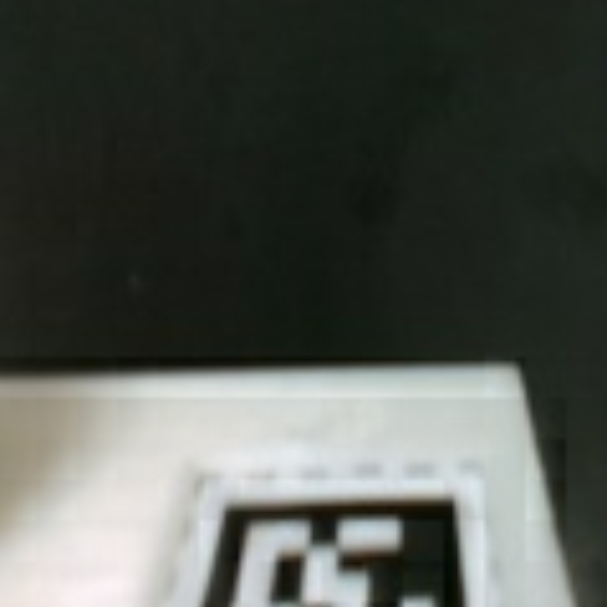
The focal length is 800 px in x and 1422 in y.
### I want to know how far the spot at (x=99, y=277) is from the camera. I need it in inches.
5.5 in

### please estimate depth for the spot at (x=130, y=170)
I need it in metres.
0.136 m

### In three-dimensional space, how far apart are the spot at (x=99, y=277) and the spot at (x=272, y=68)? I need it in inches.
1.4 in

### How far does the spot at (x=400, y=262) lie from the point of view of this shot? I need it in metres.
0.133 m

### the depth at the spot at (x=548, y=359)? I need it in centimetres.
13.3 cm

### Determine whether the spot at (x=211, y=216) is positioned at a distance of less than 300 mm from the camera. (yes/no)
Yes

